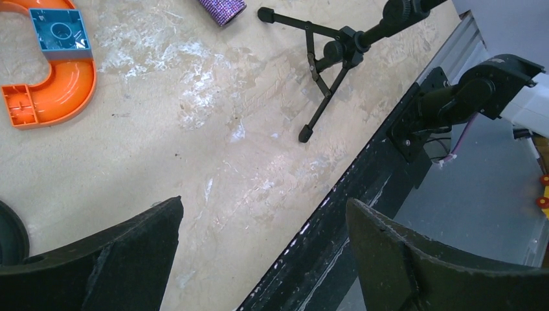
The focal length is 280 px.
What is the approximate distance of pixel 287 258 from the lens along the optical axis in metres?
0.335

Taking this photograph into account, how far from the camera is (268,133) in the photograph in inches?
13.28

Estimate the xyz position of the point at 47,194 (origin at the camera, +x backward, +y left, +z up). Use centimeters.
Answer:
(-22.9, 19.3, -3.0)

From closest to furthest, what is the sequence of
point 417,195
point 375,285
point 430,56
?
point 375,285 < point 417,195 < point 430,56

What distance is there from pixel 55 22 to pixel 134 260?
0.217m

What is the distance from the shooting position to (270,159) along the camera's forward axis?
0.336m

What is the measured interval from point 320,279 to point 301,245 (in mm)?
52

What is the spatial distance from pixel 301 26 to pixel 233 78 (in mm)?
98

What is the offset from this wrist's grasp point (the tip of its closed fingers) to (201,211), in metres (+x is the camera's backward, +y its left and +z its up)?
(-0.143, 0.074, -0.032)

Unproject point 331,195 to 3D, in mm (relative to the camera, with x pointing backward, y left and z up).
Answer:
(-375, -70, -50)

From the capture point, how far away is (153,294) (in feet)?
0.364

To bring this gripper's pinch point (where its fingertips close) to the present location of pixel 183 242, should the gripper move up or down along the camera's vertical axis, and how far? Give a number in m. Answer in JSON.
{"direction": "down", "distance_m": 0.061}

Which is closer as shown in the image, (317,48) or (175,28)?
(175,28)

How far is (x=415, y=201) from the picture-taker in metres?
0.455

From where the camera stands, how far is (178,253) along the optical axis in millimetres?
277

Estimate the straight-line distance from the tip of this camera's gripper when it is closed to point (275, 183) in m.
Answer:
0.189

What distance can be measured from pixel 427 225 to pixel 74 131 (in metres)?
0.505

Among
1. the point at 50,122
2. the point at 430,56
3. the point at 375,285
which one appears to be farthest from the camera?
the point at 430,56

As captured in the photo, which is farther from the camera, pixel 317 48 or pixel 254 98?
pixel 317 48

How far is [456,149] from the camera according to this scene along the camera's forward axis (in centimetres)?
51.0

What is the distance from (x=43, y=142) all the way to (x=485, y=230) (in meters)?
0.721

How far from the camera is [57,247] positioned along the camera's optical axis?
230 mm

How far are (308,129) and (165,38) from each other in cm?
18.6

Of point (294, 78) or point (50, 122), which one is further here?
point (294, 78)

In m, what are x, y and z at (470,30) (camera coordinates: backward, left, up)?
(-0.595, -0.416, 0.276)

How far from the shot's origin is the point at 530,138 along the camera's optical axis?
69.9cm

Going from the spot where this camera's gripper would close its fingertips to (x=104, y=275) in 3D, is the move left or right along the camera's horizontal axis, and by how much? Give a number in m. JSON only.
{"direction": "left", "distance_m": 0.042}
